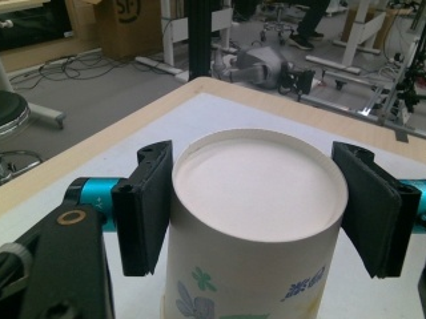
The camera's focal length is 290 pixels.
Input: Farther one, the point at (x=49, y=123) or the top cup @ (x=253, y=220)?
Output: the point at (x=49, y=123)
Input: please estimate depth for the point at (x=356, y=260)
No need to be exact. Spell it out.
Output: twelve inches
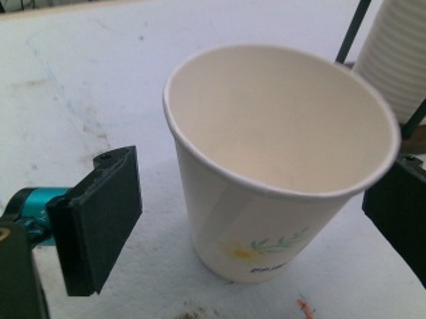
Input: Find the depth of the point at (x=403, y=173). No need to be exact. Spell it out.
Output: three inches
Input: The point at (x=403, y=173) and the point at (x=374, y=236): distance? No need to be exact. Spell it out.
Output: three inches
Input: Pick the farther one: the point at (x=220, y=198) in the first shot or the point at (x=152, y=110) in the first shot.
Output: the point at (x=152, y=110) in the first shot
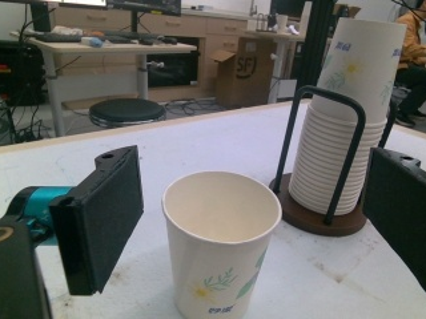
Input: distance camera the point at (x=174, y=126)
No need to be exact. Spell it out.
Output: twenty inches
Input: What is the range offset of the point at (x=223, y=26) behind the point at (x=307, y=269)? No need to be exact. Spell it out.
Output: ninety-seven inches
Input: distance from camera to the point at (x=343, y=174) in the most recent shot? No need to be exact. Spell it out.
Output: ten inches
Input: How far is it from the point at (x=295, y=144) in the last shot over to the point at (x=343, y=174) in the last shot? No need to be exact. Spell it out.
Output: nine inches
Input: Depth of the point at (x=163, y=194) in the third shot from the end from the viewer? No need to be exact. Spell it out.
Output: four inches
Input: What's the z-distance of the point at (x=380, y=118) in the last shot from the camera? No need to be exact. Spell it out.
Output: ten inches
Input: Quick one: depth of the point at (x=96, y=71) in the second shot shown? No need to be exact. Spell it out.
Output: nine inches
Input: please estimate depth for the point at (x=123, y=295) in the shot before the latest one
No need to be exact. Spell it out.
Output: five inches
